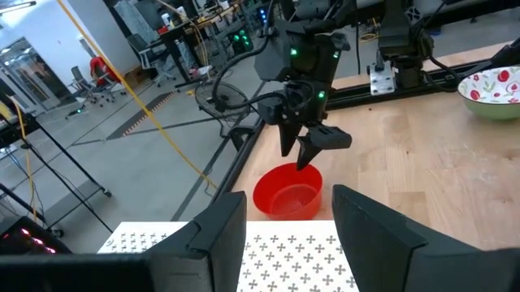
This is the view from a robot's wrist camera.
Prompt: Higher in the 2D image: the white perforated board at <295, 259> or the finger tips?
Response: the finger tips

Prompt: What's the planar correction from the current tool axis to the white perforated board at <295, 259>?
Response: 1.5 cm to the right and 9.4 cm down

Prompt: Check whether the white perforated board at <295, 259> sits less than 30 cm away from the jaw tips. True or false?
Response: true

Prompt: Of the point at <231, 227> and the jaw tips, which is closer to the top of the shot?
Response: the jaw tips

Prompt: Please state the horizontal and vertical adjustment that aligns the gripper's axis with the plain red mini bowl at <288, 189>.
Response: 3.6 cm to the right and 18.1 cm down

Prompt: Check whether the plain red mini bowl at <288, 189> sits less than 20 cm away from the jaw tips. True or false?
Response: false

